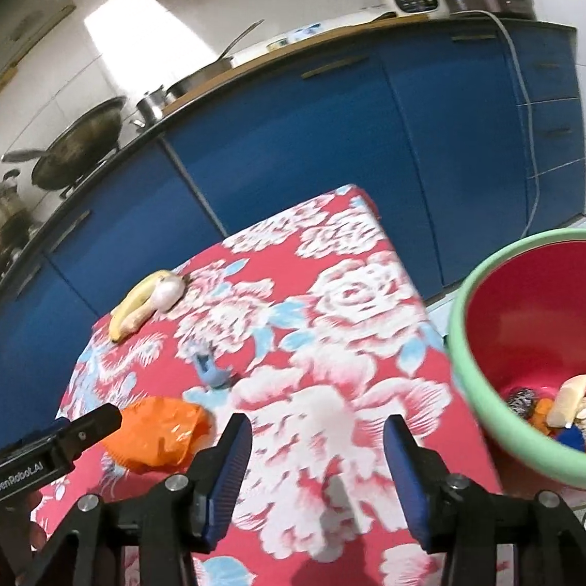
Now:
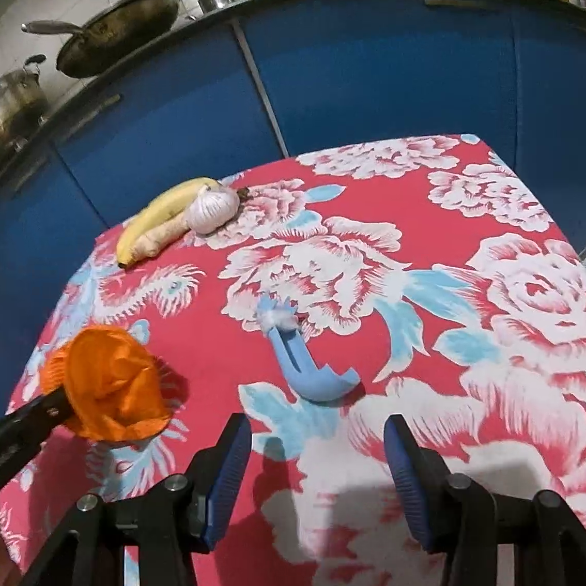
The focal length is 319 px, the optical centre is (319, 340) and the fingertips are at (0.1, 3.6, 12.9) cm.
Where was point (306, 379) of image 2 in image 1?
[206, 375]
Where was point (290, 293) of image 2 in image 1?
[209, 336]
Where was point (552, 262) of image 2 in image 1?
[369, 270]
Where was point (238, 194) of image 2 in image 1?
[183, 279]
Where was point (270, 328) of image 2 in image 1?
[192, 355]
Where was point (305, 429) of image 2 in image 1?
[212, 403]
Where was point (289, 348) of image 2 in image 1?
[204, 364]
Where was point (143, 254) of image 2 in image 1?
[128, 331]
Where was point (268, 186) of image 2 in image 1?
[204, 269]
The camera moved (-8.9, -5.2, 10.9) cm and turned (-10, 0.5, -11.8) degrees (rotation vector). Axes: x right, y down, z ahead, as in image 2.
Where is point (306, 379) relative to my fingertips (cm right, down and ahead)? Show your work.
In image 1: (206, 375)
Lens distortion: too large to triangulate
Depth ≈ 14.0 cm
Right of the camera = (x − centre x) × depth ÷ focal length = (306 − 319) × 14.0 ÷ 319 = -0.6 cm
Down from the camera = (y − centre y) × depth ÷ focal length = (379 − 340) × 14.0 ÷ 319 = 1.7 cm
From the fingertips = (right, down, depth) − fingertips = (-0.6, 1.7, 14.0) − (0.1, 3.6, 12.9) = (-0.7, -1.9, 1.1) cm
Between the fingers? no
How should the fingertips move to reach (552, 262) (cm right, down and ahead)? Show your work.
In image 1: (369, 270)
Lens distortion: too large to triangulate
Depth ≈ 15.9 cm
Right of the camera ≈ 14.9 cm
Down from the camera ≈ -5.0 cm
From the fingertips = (right, down, depth) − fingertips = (14.9, -5.0, 15.9) − (0.1, 3.6, 12.9) = (14.8, -8.6, 3.0) cm
Between the fingers? no
